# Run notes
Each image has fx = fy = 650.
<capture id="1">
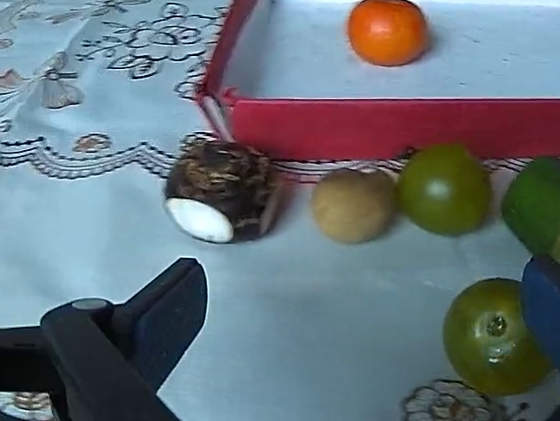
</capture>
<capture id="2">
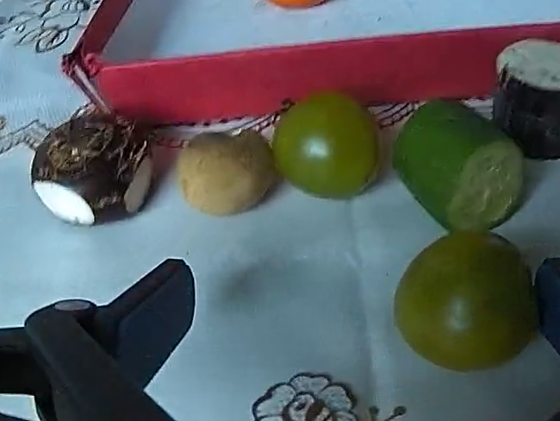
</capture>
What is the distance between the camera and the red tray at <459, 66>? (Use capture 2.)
about 0.230 m

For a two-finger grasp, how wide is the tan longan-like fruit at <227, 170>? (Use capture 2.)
about 0.031 m

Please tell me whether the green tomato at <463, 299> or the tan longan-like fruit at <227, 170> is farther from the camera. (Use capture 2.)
the tan longan-like fruit

